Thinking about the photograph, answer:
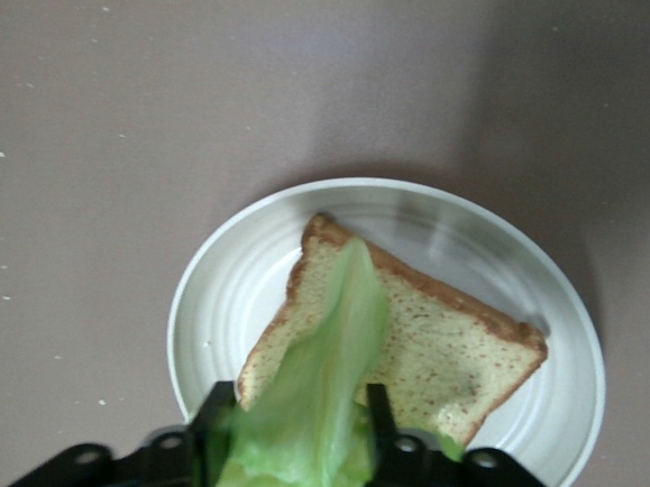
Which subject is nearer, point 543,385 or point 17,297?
point 543,385

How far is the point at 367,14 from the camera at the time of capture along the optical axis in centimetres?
17.5

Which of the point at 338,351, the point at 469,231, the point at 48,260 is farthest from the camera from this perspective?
the point at 48,260

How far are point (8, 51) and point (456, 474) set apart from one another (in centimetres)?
27.1

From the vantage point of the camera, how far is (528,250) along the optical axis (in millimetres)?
165

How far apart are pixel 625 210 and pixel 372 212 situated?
0.104 m

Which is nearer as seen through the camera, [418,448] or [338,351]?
[418,448]

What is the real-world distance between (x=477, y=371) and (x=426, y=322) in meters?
0.035

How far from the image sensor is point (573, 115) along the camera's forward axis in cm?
16.9

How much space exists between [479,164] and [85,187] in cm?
20.1

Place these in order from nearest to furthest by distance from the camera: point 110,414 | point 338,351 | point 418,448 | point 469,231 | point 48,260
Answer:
1. point 418,448
2. point 338,351
3. point 469,231
4. point 48,260
5. point 110,414

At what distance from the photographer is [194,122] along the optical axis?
20.8 centimetres

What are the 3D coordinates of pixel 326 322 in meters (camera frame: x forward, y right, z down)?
(0.157, 0.000, 0.029)

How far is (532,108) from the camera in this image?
17.1cm

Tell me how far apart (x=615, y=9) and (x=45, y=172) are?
274 mm

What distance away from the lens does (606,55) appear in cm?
16.0

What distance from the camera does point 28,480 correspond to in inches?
3.95

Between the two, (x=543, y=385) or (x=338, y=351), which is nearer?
(x=338, y=351)

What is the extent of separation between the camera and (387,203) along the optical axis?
0.176 meters

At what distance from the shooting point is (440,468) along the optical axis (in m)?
0.111

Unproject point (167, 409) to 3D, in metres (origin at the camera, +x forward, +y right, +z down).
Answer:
(0.272, -0.099, 0.104)

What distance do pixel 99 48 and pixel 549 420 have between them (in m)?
0.273

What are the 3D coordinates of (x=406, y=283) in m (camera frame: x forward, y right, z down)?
(0.177, 0.033, 0.016)
